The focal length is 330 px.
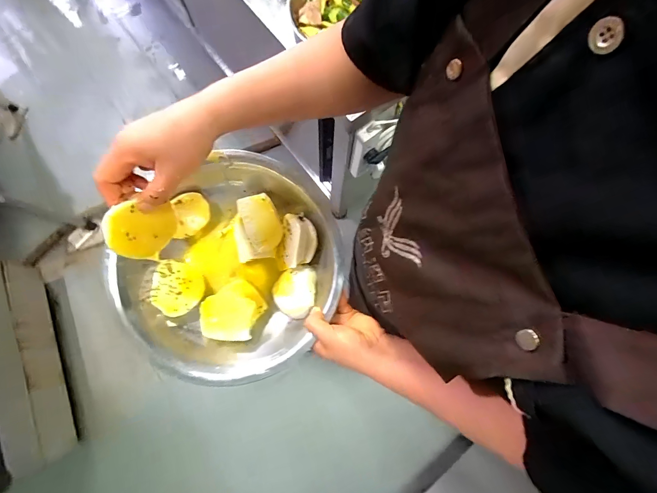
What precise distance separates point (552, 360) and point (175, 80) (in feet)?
5.755

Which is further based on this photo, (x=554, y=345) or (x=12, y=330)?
(x=12, y=330)

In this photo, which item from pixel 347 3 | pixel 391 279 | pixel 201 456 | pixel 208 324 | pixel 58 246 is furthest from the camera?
pixel 201 456

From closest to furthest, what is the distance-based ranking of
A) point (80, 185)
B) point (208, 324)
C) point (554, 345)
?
point (554, 345), point (208, 324), point (80, 185)

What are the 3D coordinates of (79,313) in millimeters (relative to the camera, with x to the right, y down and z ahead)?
(-981, 264, 1310)

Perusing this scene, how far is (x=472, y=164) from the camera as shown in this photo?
0.719ft

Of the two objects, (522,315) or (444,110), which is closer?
(522,315)

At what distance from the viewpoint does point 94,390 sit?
1.292 meters

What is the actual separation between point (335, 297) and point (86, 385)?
4.433 feet

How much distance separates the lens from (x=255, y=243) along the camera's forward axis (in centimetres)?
44.4

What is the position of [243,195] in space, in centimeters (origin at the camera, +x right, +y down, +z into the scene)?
(-11.8, -7.1, 46.2)

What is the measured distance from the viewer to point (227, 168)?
0.430 meters

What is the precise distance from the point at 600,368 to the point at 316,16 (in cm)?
69.4

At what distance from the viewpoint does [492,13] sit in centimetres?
19.3

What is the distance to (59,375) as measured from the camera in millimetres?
1151

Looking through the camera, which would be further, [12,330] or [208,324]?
[12,330]

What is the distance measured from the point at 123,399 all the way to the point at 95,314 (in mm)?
365

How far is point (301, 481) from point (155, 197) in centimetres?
154.2

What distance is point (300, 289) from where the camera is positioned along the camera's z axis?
437mm

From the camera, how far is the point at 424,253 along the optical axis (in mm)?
268

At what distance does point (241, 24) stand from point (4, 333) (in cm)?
119.6

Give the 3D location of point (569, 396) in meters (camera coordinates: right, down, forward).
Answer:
(0.127, 0.079, 0.175)

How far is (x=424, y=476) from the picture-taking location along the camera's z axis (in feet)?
3.922
